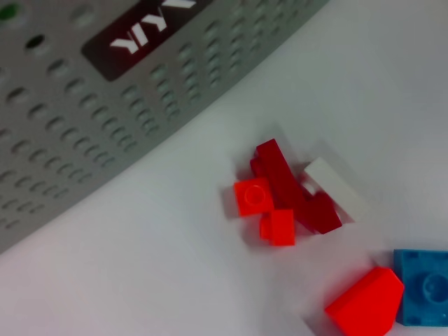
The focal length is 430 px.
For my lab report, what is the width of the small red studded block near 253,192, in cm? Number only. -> 1.5
